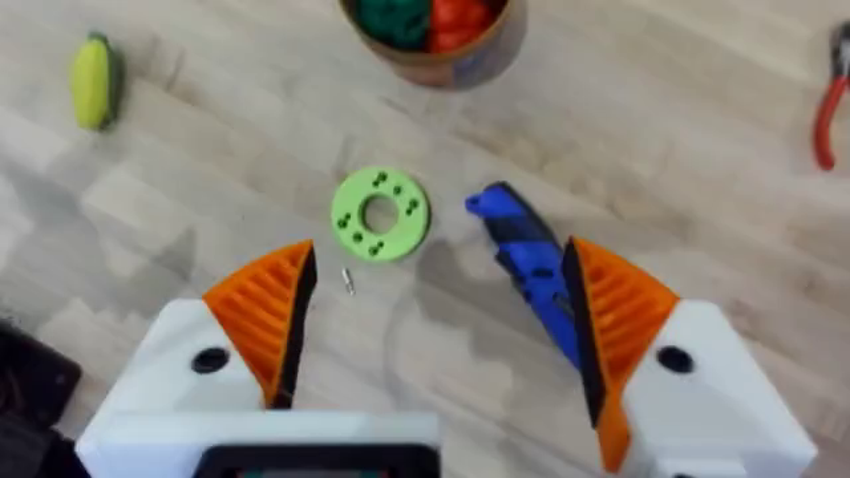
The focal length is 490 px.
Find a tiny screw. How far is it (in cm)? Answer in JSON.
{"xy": [348, 282], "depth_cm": 46.3}
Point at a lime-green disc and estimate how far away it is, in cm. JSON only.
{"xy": [381, 214], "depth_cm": 46.0}
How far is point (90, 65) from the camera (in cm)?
45.6
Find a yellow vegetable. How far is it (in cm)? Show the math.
Position in the image: (92, 80)
Edge pixels: (94, 35), (94, 129)
Size in the image = 129 - 35 = 94 px
Real size ≈ 8.9 cm
Depth = focal length · real size / size in the image = 490 · 8.9 / 94 = 46.4 cm
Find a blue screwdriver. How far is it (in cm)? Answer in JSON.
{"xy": [531, 259], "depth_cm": 41.0}
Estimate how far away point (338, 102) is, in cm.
46.8
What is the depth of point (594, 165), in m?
0.444
